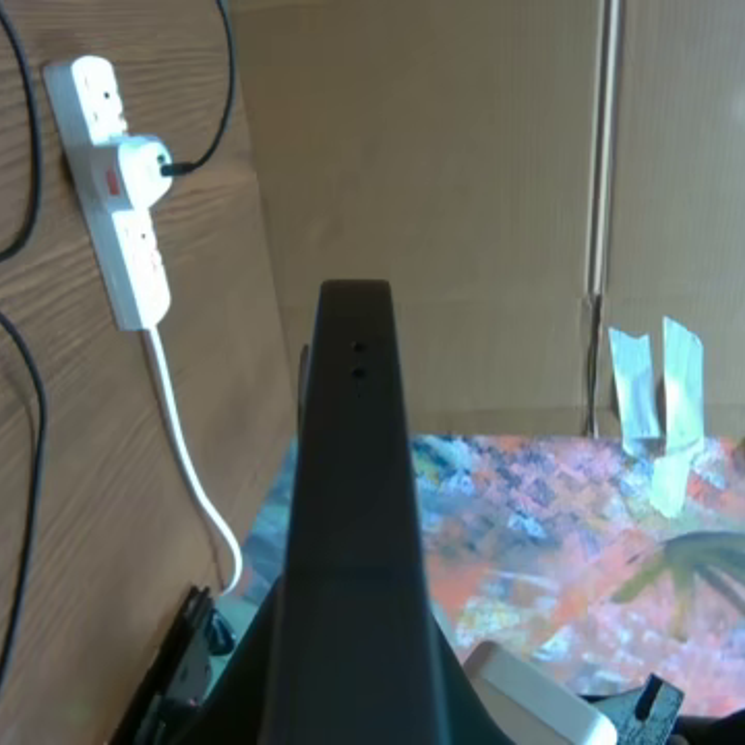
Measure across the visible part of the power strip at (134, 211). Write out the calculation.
Real size ≈ 20.2 cm
Endpoints: (87, 56), (165, 311)
Apparent size = √((165 − 87)² + (311 − 56)²) = 267 px
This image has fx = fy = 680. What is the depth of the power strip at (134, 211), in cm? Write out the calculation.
Distance = focal length × real size / apparent size = 680 × 20.2 / 267 = 51.4 cm
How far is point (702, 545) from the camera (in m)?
1.053
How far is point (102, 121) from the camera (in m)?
0.492
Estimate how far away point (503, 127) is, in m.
0.823
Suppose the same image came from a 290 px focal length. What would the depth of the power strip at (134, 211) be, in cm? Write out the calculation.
Distance = focal length × real size / apparent size = 290 × 20.2 / 267 = 21.9 cm
